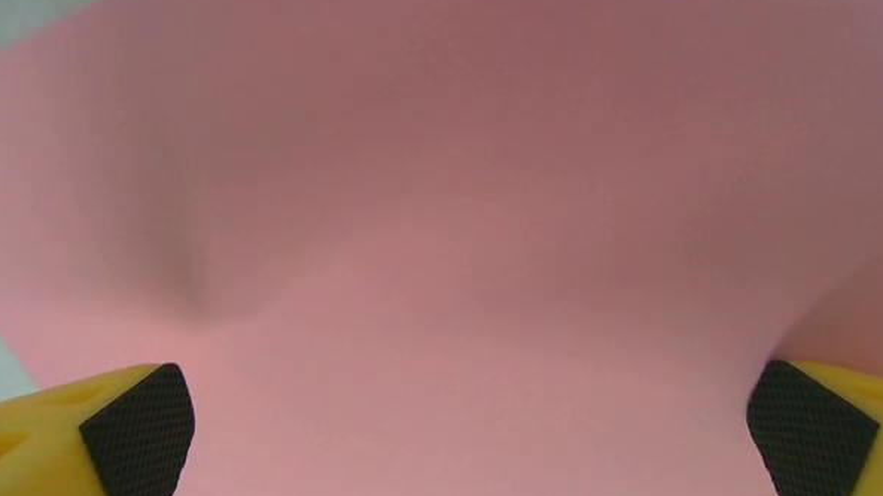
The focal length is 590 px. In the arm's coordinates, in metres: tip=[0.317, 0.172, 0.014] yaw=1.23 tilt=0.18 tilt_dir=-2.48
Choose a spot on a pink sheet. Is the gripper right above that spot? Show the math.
Pink sheet: pixel (474, 163)
Going straight down, the gripper lands at: (479, 367)
Error right in the picture ≈ 0.000 m
Error up in the picture ≈ 0.037 m
Picture right, in the arm's axes = (cos(yaw), sin(yaw)) = (cos(1.23), sin(1.23)) = (0.334, 0.942)
Picture up, in the arm's axes = (-sin(yaw), cos(yaw)) = (-0.942, 0.334)
Move = error right × picture right + error up × picture up = 0.000 × (0.334, 0.942) + 0.037 × (-0.942, 0.334) = (-0.035, 0.012) m
Goal = tip + move = (0.317, 0.172) + (-0.035, 0.012) = (0.282, 0.184) m
Distance to move = √((-0.035)² + 0.012²) = 0.037 m
Lined up (within 0.02 m)? 0.037 ≥ 0.02, so no
